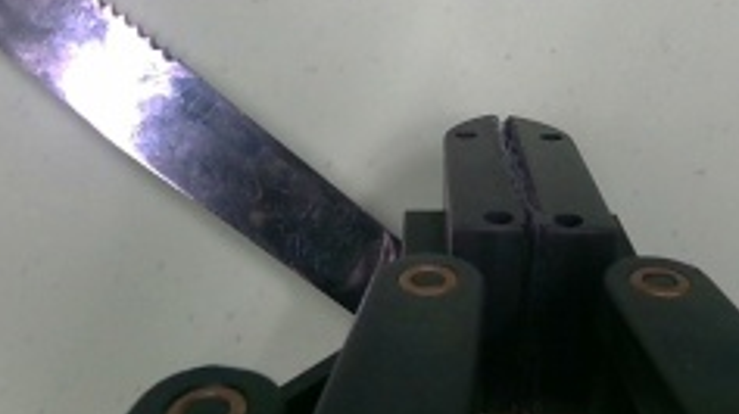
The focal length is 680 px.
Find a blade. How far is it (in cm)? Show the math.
Location: (132, 88)
Edges: (70, 105), (132, 27)
Apparent span = √((132 − 70)² + (105 − 27)²) = 100 px
Real span ≈ 1.5 cm
Depth = focal length × real span / apparent span = 680 × 1.5 / 100 = 10.2 cm
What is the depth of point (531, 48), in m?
0.113
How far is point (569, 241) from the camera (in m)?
0.077
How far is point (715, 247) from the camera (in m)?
0.117
